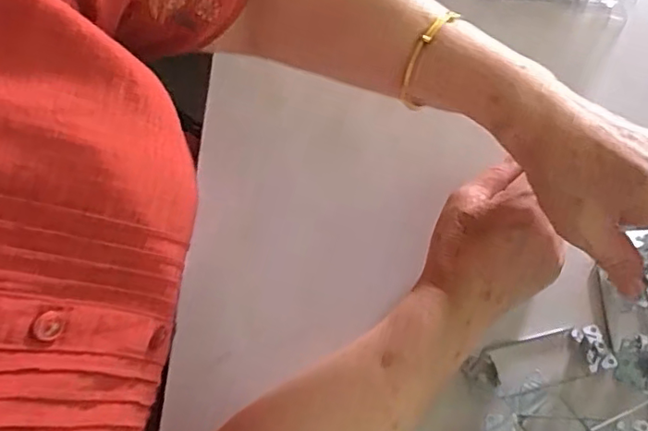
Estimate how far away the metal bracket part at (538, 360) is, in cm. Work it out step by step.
Opposite edges: (465, 379), (606, 345)
True size ≈ 10.3 cm
Size in pixels = √((606 − 465)² + (379 − 345)²) = 145 px
Focal length ≈ 560 px
Depth = focal length × true size / size in pixels = 560 × 10.3 / 145 = 39.8 cm
